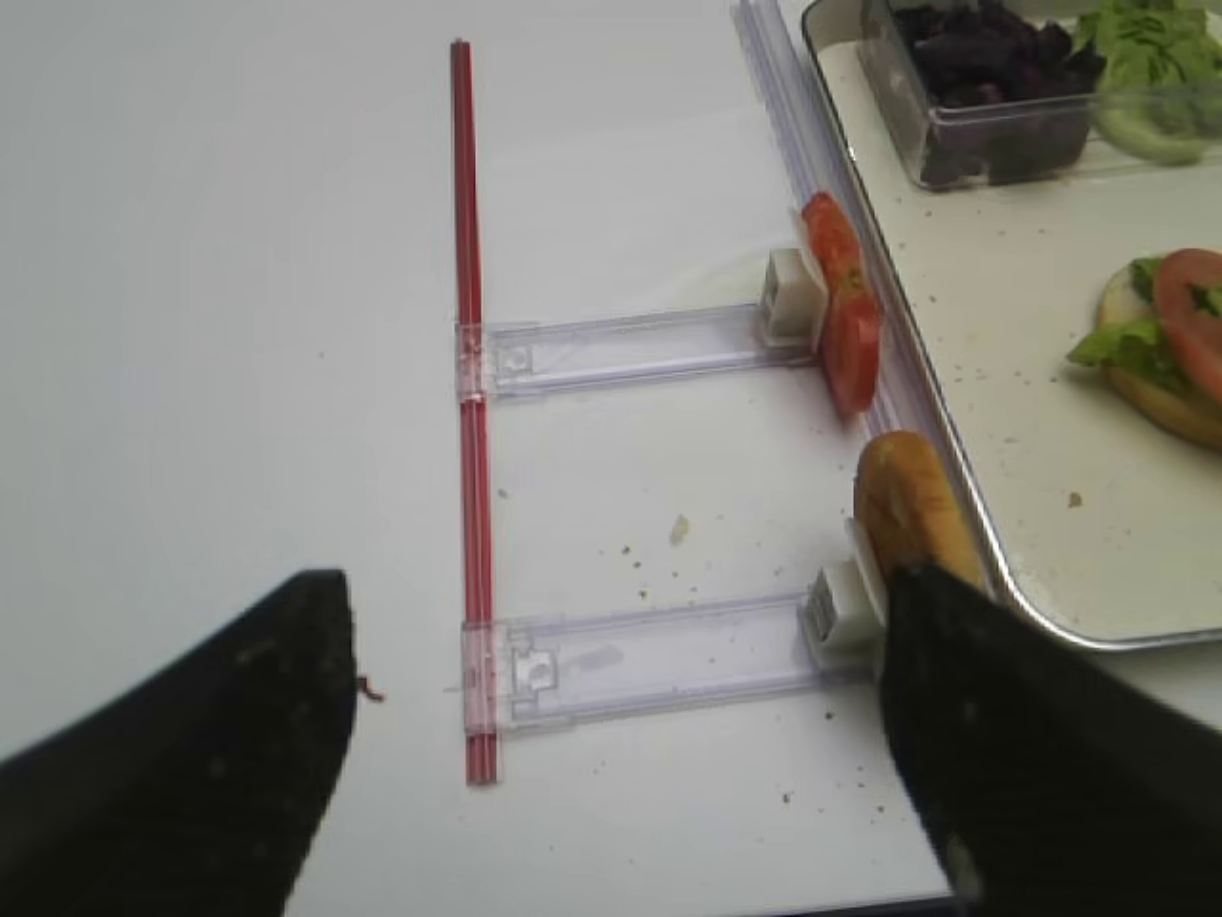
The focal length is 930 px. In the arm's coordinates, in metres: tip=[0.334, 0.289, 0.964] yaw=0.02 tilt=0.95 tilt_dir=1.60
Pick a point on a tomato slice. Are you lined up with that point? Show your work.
Tomato slice: at (1190, 272)
Spot straight below the gripper: (616, 867)
Gap right in the picture ≈ 0.232 m
Gap up in the picture ≈ 0.210 m
Picture right, in the arm's axes = (cos(yaw), sin(yaw)) = (cos(0.02), sin(0.02)) = (1.000, 0.020)
Picture up, in the arm's axes = (-sin(yaw), cos(yaw)) = (-0.020, 1.000)
Move = gap right · picture right + gap up · picture up = 0.232 · (1.000, 0.020) + 0.210 · (-0.020, 1.000) = (0.228, 0.215) m
Goal = tip + move = (0.334, 0.289) + (0.228, 0.215) = (0.562, 0.504) m
Distance to move = √(0.228² + 0.215²) = 0.313 m
Lined up (within 0.02 m)? 0.313 ≥ 0.02, so no
